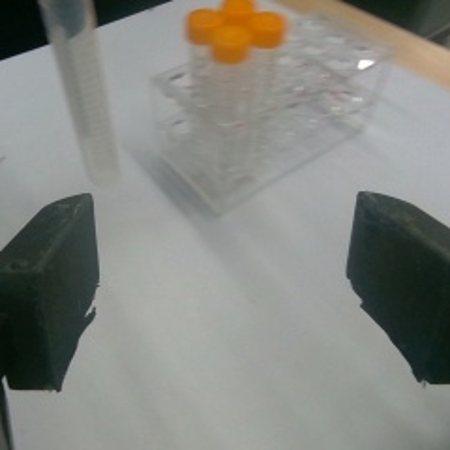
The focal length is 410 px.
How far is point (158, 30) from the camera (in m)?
0.459
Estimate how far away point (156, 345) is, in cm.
23.4
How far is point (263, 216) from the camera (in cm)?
28.9
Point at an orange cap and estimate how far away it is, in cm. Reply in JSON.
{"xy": [269, 23], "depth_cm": 21.4}
